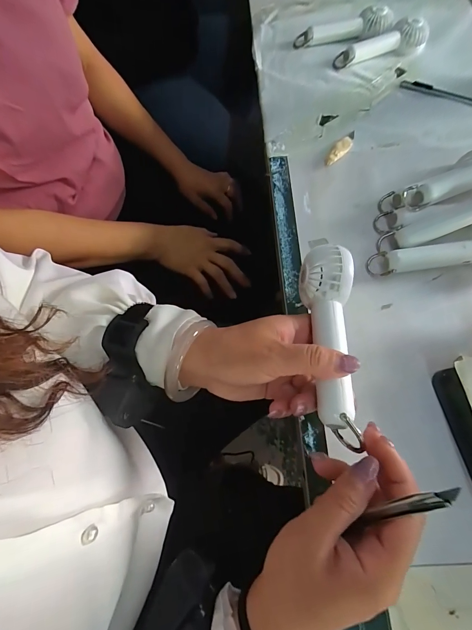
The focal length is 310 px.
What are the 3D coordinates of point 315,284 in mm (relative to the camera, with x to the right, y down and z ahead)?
(65, -24, 255)

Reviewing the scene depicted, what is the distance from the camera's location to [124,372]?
256 mm

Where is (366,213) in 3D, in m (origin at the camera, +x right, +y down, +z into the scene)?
(0.160, -0.124, 0.385)

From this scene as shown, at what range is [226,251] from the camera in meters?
0.54

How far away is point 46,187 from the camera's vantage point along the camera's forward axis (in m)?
0.40

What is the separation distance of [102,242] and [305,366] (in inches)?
13.71

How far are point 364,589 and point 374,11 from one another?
745 millimetres

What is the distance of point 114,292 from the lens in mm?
275

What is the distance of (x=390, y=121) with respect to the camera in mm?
450

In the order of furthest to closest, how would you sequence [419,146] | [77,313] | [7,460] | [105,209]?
[105,209] → [419,146] → [77,313] → [7,460]

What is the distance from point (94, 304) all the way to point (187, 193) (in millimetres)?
438

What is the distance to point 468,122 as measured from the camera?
444 millimetres

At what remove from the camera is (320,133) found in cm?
44.1

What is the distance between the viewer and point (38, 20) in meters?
0.34

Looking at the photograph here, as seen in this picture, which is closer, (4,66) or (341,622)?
(341,622)

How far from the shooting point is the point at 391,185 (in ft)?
1.31

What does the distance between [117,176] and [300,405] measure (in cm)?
48.2

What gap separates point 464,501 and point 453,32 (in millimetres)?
728

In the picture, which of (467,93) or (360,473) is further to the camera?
(467,93)

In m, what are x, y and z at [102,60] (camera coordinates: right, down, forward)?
(-0.216, -0.411, 0.506)

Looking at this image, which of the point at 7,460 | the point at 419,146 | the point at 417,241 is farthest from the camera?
the point at 419,146

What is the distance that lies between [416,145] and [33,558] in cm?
57.1

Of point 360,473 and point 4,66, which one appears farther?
point 4,66
